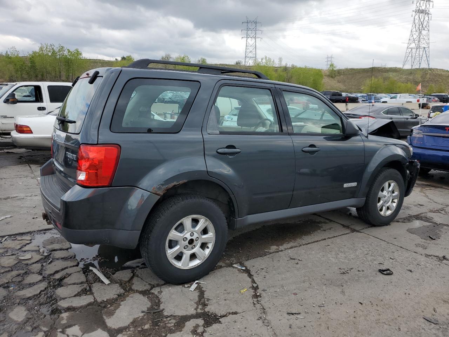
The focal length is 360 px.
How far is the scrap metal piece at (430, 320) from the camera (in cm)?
274.2
